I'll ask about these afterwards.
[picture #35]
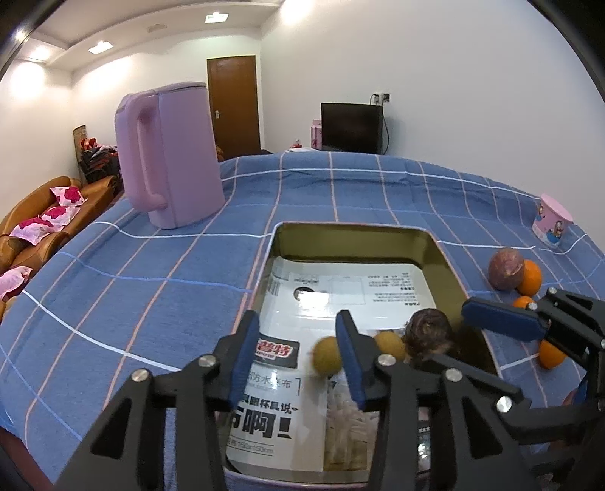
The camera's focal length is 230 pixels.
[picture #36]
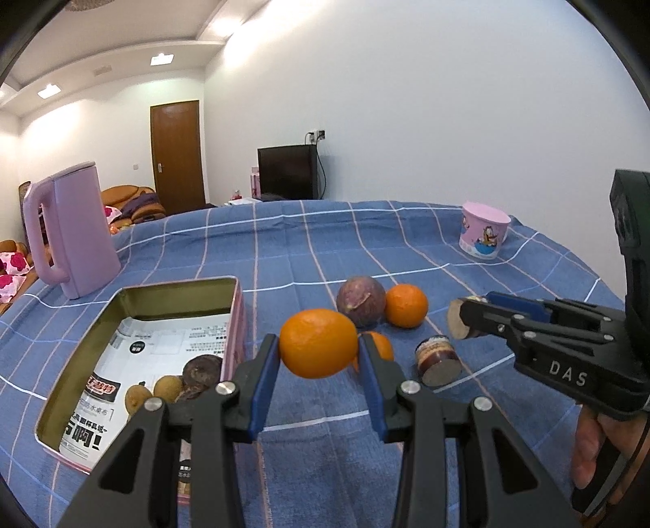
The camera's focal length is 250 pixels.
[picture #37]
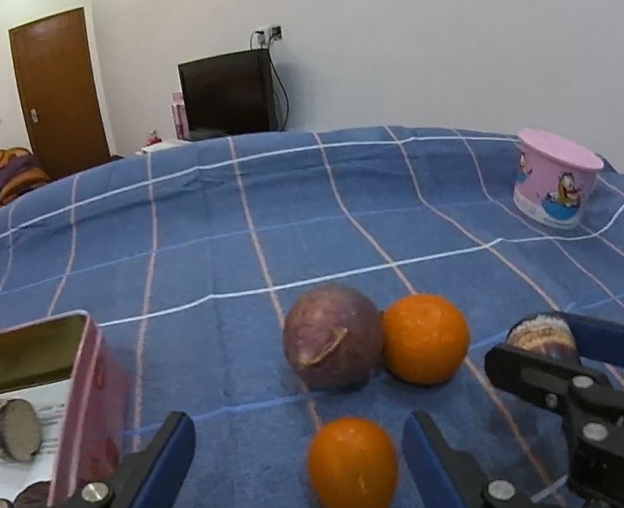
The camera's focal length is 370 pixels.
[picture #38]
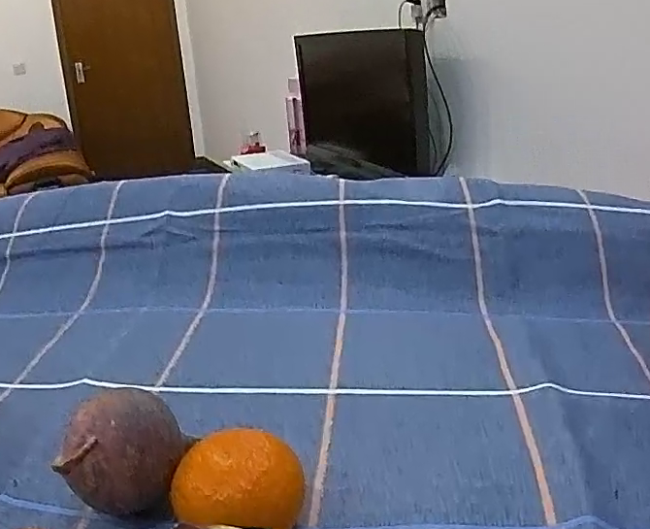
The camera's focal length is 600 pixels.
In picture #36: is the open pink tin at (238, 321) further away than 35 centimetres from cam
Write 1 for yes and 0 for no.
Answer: 0
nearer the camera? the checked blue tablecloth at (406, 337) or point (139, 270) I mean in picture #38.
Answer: The checked blue tablecloth at (406, 337).
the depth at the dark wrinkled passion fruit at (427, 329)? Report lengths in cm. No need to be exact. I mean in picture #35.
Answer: 13 centimetres.
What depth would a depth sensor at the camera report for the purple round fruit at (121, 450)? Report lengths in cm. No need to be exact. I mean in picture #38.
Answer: 18 centimetres.
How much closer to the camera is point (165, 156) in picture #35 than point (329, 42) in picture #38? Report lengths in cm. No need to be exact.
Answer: 166 centimetres.
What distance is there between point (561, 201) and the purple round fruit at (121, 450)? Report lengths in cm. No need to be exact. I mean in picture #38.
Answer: 34 centimetres.
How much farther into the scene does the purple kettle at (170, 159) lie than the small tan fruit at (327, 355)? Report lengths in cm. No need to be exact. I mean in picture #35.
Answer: 13 centimetres.
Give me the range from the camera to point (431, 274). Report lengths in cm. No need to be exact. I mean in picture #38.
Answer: 39 centimetres.
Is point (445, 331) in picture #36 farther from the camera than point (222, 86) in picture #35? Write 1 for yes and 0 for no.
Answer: 0
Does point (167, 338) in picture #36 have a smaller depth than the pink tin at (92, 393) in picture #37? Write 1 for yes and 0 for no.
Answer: 0
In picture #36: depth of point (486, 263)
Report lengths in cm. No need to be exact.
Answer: 37 centimetres.
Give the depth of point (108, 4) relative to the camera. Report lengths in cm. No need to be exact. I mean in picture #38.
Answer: 394 centimetres.
